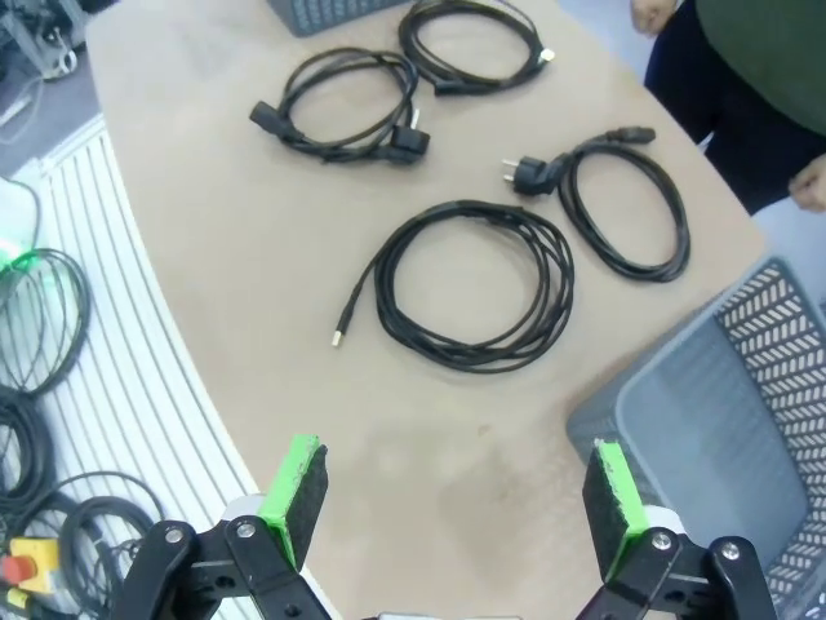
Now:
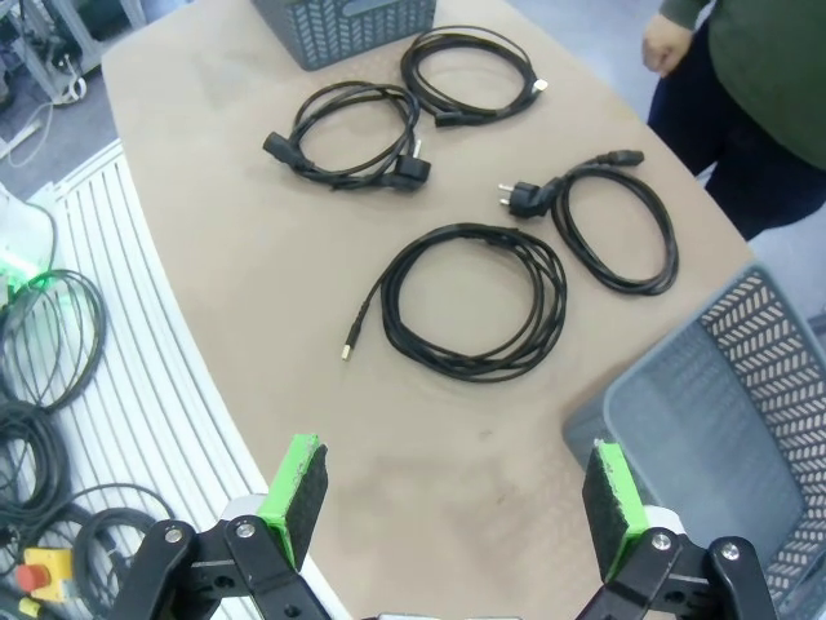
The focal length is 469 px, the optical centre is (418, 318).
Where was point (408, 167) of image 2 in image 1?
[405, 138]
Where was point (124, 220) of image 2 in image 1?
[108, 196]
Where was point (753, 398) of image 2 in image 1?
[763, 394]
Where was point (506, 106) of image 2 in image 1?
[511, 76]
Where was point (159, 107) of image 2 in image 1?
[143, 78]
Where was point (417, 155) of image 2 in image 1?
[415, 126]
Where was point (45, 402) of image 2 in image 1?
[29, 387]
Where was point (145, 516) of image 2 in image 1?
[131, 505]
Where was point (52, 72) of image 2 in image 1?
[42, 46]
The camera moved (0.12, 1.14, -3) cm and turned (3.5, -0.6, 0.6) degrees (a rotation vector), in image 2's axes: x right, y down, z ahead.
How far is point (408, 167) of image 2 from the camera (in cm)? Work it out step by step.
Match in image 1: (405, 138)
Lens distortion: too large to triangulate
Estimated depth ≈ 45.6 cm
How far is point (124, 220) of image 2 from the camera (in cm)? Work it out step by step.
Match in image 1: (108, 196)
Lens distortion: too large to triangulate
Estimated depth ≈ 62.5 cm
